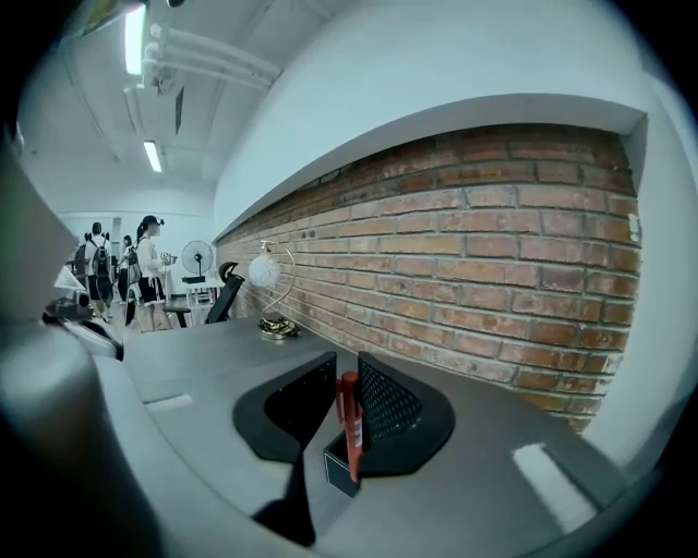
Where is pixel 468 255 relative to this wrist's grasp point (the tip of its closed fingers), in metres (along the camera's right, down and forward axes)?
(0.284, -0.096, 0.228)

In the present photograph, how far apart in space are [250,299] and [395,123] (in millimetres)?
1629

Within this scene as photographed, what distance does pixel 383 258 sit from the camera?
48.7cm

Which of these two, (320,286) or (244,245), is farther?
(244,245)

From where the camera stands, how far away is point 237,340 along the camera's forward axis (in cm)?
57.3

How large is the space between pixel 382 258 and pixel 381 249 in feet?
0.10

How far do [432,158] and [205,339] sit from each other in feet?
3.37

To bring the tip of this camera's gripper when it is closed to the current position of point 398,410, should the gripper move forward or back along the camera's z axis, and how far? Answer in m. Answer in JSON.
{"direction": "back", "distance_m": 0.041}

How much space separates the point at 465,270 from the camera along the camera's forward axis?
34.0cm

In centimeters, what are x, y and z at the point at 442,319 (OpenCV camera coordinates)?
(23.5, 11.7, 37.8)

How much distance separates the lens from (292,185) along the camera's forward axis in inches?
26.74

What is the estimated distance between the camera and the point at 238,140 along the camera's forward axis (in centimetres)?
163.1

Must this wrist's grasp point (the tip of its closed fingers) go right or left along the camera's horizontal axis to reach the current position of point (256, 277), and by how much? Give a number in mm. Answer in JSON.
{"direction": "left", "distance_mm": 359}

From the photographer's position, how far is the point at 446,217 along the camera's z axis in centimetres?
36.1

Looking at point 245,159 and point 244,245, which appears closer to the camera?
point 245,159

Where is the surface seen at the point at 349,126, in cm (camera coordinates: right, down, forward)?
(0.0, -41.8, 37.6)

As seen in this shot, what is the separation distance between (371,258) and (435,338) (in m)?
0.30

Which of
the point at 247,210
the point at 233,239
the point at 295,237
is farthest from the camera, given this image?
the point at 233,239

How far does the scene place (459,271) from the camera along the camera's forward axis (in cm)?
34.9

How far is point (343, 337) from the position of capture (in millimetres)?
610

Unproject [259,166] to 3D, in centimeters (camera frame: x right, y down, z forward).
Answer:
(-58.8, -70.1, 87.9)

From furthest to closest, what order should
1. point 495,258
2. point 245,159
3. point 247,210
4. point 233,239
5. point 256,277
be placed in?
point 233,239
point 245,159
point 247,210
point 256,277
point 495,258

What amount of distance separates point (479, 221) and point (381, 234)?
269mm

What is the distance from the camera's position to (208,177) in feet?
9.77

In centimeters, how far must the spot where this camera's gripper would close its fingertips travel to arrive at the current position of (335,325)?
55.2

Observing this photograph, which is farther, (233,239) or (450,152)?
(233,239)

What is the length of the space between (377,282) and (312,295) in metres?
0.35
